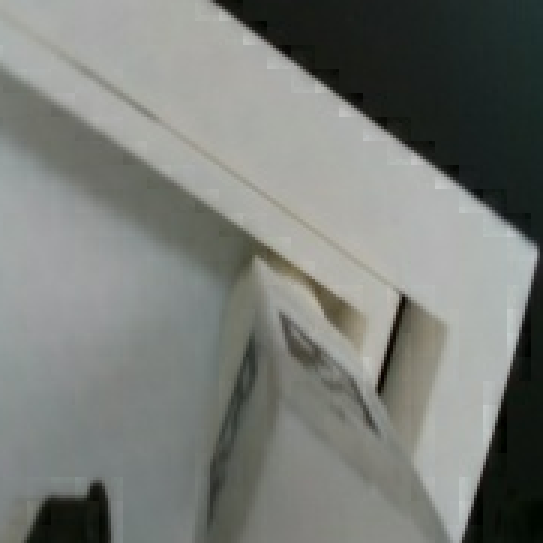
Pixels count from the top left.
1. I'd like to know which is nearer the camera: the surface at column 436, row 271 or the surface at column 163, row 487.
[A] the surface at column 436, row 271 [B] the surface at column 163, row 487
A
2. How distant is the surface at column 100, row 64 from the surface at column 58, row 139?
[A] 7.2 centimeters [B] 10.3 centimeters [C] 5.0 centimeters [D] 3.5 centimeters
D
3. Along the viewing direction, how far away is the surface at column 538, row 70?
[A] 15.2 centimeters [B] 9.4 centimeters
A
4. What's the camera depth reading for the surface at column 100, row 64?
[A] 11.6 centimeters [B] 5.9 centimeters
A
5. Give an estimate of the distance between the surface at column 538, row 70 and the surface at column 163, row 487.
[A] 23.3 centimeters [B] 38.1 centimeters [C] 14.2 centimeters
C
